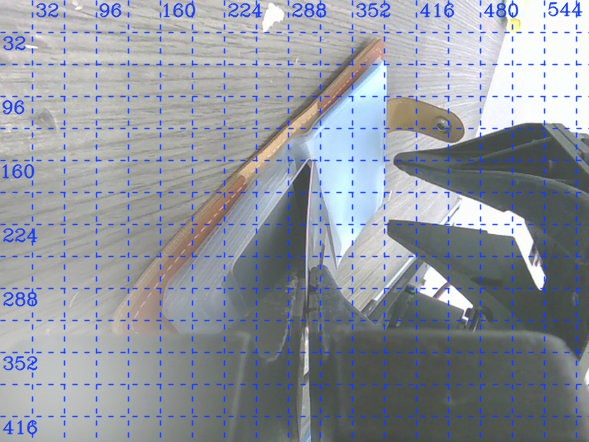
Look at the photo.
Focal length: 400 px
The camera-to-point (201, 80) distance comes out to 0.103 m.
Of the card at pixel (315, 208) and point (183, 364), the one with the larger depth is the card at pixel (315, 208).
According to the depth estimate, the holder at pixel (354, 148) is 0.175 m from the camera.
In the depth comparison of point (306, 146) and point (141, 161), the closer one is point (141, 161).
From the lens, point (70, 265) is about 0.088 m away.
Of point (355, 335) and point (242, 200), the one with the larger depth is point (242, 200).
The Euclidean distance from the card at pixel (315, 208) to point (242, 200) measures 0.037 m.
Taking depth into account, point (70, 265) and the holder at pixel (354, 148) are 0.122 m apart.
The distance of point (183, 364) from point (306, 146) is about 0.116 m.
